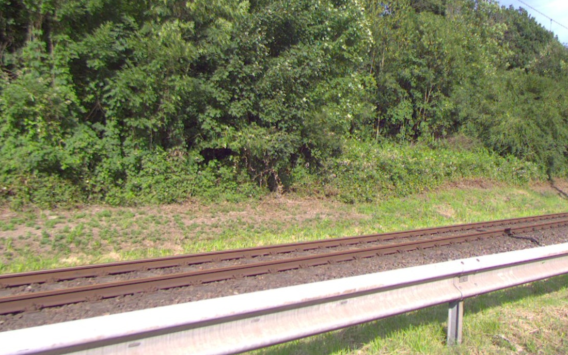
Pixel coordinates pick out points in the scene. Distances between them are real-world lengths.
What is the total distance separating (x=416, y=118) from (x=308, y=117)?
89.6 feet

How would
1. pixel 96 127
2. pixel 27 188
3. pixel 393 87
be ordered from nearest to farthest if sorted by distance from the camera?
pixel 27 188 → pixel 96 127 → pixel 393 87

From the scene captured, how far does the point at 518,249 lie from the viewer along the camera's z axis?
412 inches

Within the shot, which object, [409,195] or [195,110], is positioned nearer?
[195,110]

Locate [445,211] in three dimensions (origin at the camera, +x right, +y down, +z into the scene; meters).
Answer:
(7.44, 1.52, 23.08)

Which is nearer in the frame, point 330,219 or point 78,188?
point 78,188

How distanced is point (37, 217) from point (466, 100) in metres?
36.0

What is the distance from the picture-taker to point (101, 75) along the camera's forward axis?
1687 cm

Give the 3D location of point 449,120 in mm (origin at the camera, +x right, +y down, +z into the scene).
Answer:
(13584, -4445, 41114)

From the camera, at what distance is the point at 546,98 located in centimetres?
4349

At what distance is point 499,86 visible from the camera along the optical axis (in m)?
47.3

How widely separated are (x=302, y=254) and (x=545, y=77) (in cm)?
4483

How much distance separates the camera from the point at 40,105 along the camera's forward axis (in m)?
14.2

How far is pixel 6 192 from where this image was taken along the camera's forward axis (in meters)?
13.9

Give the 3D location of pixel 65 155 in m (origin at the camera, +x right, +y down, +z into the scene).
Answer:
(-5.71, -0.57, 13.90)

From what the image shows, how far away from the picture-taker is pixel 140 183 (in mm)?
16666

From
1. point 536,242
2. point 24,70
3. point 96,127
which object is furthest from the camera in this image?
point 96,127

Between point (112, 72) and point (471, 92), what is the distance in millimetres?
37260

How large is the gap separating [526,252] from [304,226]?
857 cm

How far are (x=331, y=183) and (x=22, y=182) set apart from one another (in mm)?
11933

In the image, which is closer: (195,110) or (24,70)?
(24,70)

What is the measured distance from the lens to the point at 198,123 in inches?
748

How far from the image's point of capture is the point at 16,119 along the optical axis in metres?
15.1
